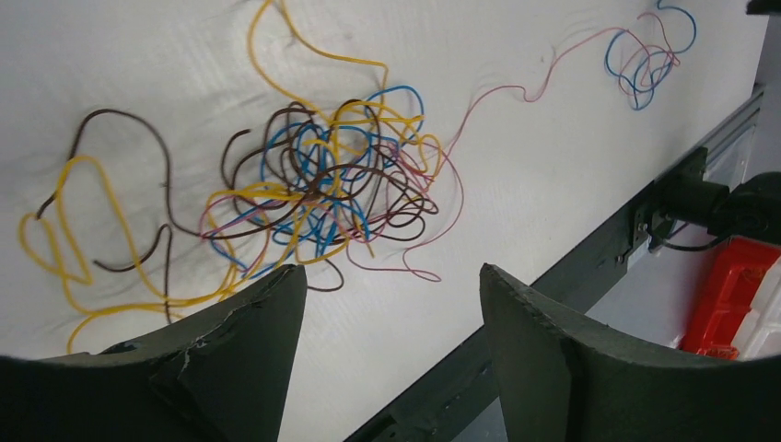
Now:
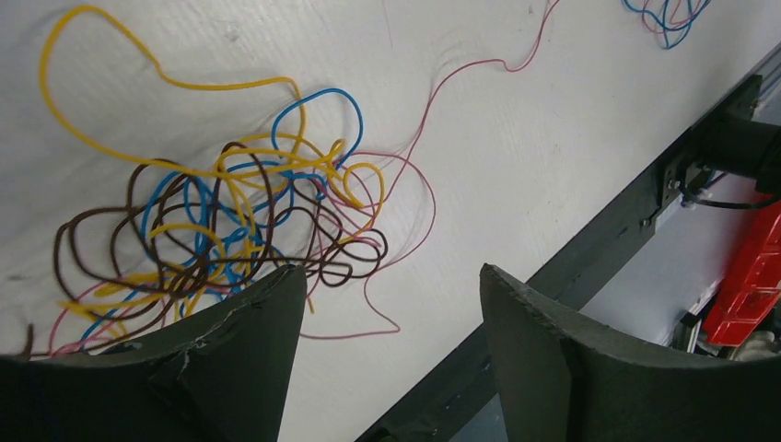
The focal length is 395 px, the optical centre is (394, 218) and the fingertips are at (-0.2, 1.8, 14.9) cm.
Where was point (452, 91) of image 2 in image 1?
[484, 108]
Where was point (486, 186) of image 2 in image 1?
[500, 192]
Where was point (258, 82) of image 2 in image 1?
[370, 62]
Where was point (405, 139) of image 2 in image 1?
[448, 138]
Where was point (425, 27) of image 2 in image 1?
[472, 56]
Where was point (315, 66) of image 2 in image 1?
[396, 68]
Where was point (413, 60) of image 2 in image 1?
[461, 78]
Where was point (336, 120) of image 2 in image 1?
[405, 110]
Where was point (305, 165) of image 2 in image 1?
[389, 128]
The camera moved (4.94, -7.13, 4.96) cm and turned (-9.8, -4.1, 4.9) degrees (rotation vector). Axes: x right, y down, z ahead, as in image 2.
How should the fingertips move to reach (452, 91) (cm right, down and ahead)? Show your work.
Match in image 1: (484, 108)
Lens distortion: small
Corrected for the turn = (484, 108) rotated by (9.8, 4.1, -4.9) degrees = (508, 18)
Parallax in y = 18 - 91 = -73 px
Pixels from centre = 18 - 218 = -200 px
Depth = (focal length * move down - pixels from centre * move ahead) / parallax = (395 * (-7.13) - (-200) * 4.96) / (-73) = (-2816.35 - (-992)) / (-73) = -1824.35 / (-73) = 25.0 cm
Right of the camera = (x - centre x) * depth / focal length = (452 - 394) * 25.0 / 395 = 3.7 cm
Down from the camera = (y - centre y) * depth / focal length = (91 - 218) * 25.0 / 395 = -8.0 cm
Offset = (right, down, depth) - fingertips = (3.7, -8.0, 25.0) - (-0.2, 1.8, 14.9) = (3.9, -9.8, 10.1) cm
If I closed now, would that point be between the fingertips? no
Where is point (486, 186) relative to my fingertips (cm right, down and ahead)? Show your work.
Match in image 1: (500, 192)
Lens distortion: small
Corrected for the turn = (500, 192) rotated by (9.8, 4.1, -4.9) degrees = (529, 111)
Parallax in y = 111 - 186 = -75 px
Pixels from centre = 111 - 218 = -107 px
Depth = (focal length * move down - pixels from centre * move ahead) / parallax = (395 * (-7.13) - (-107) * 4.96) / (-75) = (-2816.35 - (-530.72)) / (-75) = -2285.63 / (-75) = 30.5 cm
Right of the camera = (x - centre x) * depth / focal length = (486 - 394) * 30.5 / 395 = 7.1 cm
Down from the camera = (y - centre y) * depth / focal length = (186 - 218) * 30.5 / 395 = -2.5 cm
Offset = (right, down, depth) - fingertips = (7.1, -2.5, 30.5) - (-0.2, 1.8, 14.9) = (7.3, -4.3, 15.6) cm
If I closed now, would that point be between the fingertips? no
